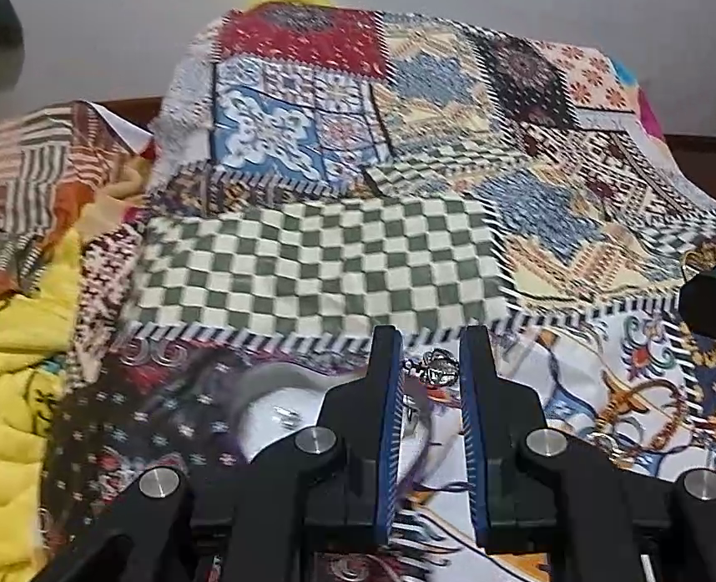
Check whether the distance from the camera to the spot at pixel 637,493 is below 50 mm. No.
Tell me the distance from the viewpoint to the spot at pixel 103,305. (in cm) 35.9 cm.
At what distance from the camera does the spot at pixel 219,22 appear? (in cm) 70.5 cm.
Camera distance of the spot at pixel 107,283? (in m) 0.373 m.
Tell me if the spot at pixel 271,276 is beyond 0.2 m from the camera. Yes.
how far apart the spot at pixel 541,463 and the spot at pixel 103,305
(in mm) 361 mm.
